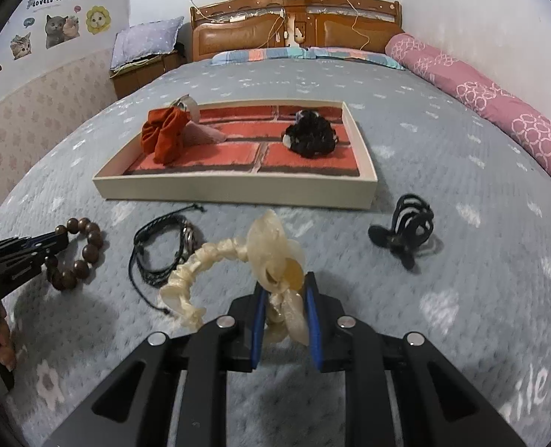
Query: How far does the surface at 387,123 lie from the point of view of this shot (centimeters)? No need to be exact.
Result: Its depth is about 36 cm.
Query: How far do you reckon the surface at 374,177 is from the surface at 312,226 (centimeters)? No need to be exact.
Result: It's about 7 cm.
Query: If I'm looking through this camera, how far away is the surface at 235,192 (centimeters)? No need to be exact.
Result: Around 21 cm.
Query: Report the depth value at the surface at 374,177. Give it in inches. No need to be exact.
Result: The depth is 7 in.
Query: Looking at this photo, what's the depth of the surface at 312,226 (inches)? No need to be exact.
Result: Maybe 8 in.
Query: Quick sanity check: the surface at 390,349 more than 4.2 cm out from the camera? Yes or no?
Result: yes
